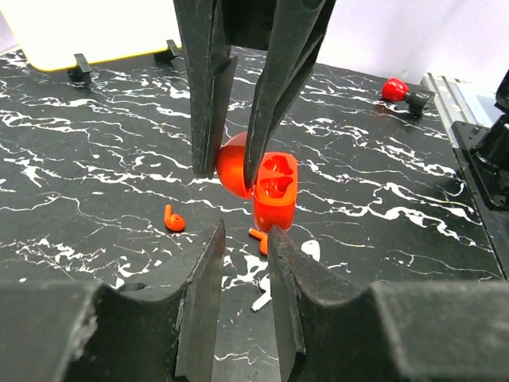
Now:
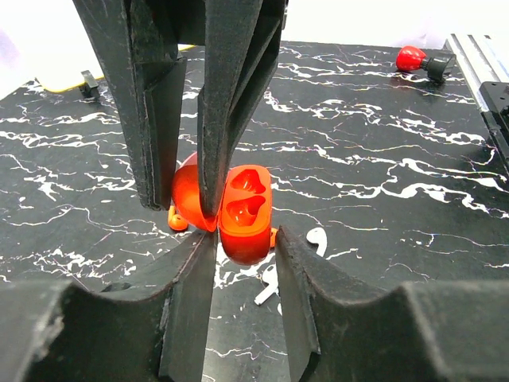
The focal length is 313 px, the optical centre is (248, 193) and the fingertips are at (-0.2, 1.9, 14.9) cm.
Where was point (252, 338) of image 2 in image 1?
[249, 343]
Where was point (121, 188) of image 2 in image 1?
[114, 181]
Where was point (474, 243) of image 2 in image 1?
[447, 267]
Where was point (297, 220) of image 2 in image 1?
[292, 231]
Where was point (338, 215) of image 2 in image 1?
[329, 229]
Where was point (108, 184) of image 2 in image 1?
[100, 175]
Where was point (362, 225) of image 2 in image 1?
[351, 241]
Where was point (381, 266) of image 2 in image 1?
[368, 281]
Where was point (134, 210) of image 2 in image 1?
[128, 205]
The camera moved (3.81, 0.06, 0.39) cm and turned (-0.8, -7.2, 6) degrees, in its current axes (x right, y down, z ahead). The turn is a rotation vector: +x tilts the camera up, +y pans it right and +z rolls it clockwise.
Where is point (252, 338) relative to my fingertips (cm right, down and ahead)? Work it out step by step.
In image 1: (249, 343)
Lens distortion: small
Without the rotation = (249, 343) rotated by (0.8, 7.2, -6) degrees = (304, 336)
Shift in x = 304 - 252 = 52 px
Pixels from centre = 304 - 248 = 56 px
Depth = (focal length * move right - pixels from centre * move ahead) / shift = (313 * 3.81 - 56 * 0.39) / 52 = (1192.53 - 21.84) / 52 = 1170.69 / 52 = 22.5 cm
Right of the camera = (x - centre x) * depth / focal length = (252 - 248) * 22.5 / 313 = 0.3 cm
Down from the camera = (y - centre y) * depth / focal length = (338 - 193) * 22.5 / 313 = 10.4 cm
Offset = (right, down, depth) - fingertips = (0.3, 10.4, 22.5) - (-0.2, 1.9, 14.9) = (0.5, 8.5, 7.6) cm
Would closing now pinch that exact spot? no
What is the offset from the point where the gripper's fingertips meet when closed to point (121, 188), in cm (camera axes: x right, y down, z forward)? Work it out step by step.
In image 1: (114, 181)
Lens distortion: small
Without the rotation = (114, 181) rotated by (0.8, 7.2, -6) degrees = (158, 189)
Shift in x = 158 - 121 = 37 px
Pixels from centre = 158 - 248 = -90 px
Depth = (focal length * move right - pixels from centre * move ahead) / shift = (313 * 3.81 - (-90) * 0.39) / 37 = (1192.53 - (-35.1)) / 37 = 1227.63 / 37 = 33.2 cm
Right of the camera = (x - centre x) * depth / focal length = (121 - 248) * 33.2 / 313 = -13.5 cm
Down from the camera = (y - centre y) * depth / focal length = (188 - 193) * 33.2 / 313 = -0.5 cm
Offset = (right, down, depth) - fingertips = (-13.5, -0.5, 33.2) - (-0.2, 1.9, 14.9) = (-13.3, -2.4, 18.3) cm
Would closing now pinch that exact spot? no
